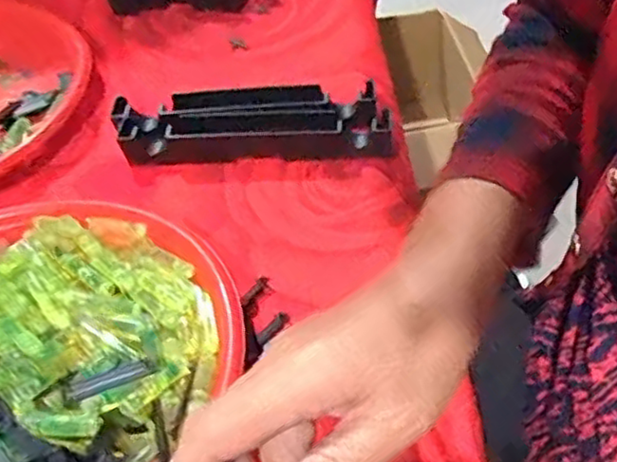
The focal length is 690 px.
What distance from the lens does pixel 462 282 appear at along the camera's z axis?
0.268 metres

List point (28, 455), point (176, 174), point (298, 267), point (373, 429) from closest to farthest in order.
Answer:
point (373, 429) → point (28, 455) → point (298, 267) → point (176, 174)

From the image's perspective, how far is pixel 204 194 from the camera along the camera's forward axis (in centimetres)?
50.3

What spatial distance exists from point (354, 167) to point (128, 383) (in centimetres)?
21.3

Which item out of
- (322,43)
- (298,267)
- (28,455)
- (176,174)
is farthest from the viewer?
(322,43)

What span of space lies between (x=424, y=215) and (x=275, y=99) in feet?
0.774

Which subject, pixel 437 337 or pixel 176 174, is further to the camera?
pixel 176 174

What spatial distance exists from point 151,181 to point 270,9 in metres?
0.222

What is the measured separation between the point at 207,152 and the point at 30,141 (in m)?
0.127

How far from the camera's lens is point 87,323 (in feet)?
1.345

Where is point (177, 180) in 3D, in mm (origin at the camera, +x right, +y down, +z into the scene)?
(-94, -38, 525)

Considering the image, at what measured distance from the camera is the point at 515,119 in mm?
326

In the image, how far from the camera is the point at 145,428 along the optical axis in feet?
1.186

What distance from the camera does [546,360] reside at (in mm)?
397

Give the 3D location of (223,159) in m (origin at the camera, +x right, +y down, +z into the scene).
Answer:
(-0.059, -0.053, 0.512)

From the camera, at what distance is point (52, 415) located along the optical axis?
0.376 m

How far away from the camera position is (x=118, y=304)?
415 millimetres

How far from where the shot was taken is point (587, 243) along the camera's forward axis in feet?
0.936

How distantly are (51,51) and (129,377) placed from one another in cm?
38.5

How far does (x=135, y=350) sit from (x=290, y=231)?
126mm

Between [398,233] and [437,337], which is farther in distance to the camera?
[398,233]

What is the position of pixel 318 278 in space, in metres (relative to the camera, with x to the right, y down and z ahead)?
(0.008, 0.030, 0.438)

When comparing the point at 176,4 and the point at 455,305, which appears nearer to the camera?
the point at 455,305
